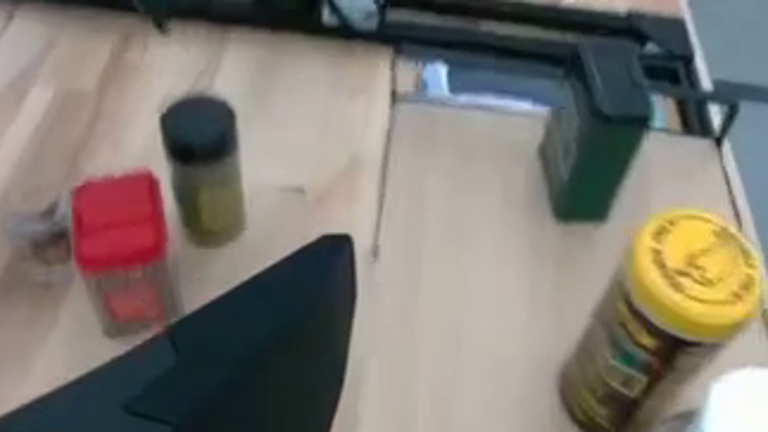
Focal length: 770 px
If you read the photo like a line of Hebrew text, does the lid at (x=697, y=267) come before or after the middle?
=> Before
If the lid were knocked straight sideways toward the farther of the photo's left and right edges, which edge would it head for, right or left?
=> Left
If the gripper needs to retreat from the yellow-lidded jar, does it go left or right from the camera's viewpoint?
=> Left
